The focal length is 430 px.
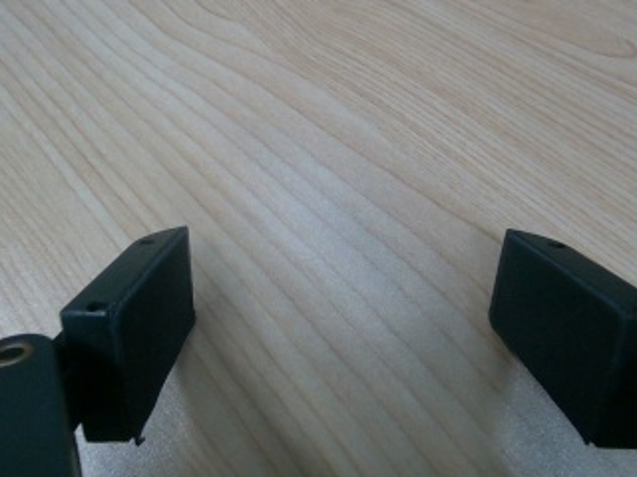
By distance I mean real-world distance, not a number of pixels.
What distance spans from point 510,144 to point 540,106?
20 mm

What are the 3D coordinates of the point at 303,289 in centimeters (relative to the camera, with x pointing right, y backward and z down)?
(-0.4, -10.9, 1.3)

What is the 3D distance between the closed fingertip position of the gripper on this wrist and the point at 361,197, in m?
0.022

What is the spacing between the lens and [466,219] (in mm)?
120

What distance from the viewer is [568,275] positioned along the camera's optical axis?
72 millimetres

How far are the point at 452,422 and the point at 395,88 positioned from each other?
0.332 feet

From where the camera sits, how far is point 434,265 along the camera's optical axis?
11.3 cm

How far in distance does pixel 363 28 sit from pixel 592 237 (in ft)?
0.334

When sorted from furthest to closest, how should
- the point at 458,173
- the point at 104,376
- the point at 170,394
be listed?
1. the point at 458,173
2. the point at 170,394
3. the point at 104,376

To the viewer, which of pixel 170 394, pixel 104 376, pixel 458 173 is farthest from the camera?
pixel 458 173

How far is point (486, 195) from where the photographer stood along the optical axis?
0.406 ft

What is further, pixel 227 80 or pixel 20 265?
pixel 227 80

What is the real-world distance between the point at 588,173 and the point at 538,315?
71mm

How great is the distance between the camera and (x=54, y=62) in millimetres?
144

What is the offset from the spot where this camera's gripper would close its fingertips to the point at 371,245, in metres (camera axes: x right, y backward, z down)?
(0.010, -0.003, -0.005)

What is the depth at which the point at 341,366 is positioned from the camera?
0.100 m

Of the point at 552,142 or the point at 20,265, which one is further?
the point at 552,142

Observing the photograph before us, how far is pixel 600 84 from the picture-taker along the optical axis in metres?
0.147

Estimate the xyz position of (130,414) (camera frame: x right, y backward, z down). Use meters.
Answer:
(-0.029, -0.064, 0.027)

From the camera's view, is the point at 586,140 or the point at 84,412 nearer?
the point at 84,412

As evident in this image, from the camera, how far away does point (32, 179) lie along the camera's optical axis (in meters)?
0.121

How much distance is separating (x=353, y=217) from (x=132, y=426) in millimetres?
75

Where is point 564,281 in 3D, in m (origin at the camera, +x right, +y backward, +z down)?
(0.040, -0.073, 0.007)

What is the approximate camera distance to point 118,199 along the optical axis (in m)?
0.119

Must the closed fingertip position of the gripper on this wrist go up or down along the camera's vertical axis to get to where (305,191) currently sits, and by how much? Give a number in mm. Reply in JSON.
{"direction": "up", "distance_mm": 20}

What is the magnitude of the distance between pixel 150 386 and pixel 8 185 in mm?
88

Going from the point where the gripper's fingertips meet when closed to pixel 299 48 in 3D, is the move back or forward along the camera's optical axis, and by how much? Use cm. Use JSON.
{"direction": "forward", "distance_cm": 3.8}
